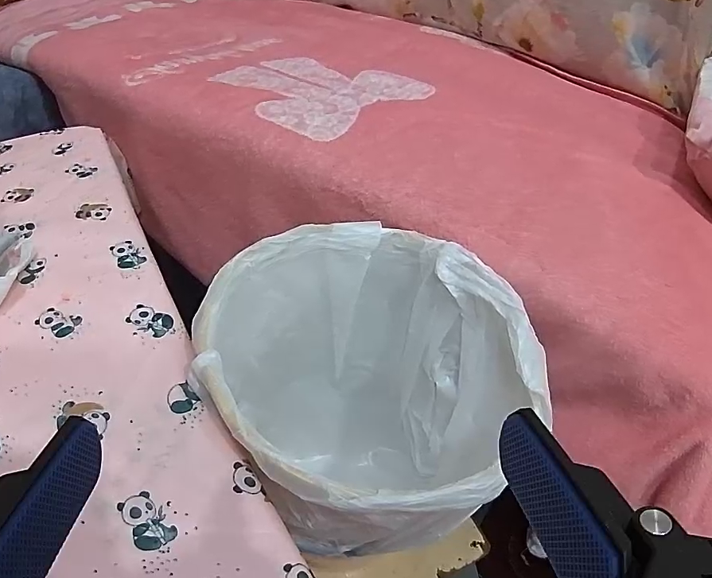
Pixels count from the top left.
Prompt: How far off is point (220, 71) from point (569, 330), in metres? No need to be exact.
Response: Close to 0.52 m.

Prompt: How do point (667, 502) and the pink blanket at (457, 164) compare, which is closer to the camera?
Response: Point (667, 502).

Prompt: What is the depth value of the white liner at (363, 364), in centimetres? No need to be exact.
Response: 50 cm.

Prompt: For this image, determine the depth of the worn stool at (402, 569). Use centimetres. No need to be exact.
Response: Estimated at 45 cm.

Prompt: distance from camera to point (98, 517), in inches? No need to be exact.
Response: Estimated at 9 in.

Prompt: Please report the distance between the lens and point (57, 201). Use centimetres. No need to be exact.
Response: The camera is 41 cm from point (57, 201).

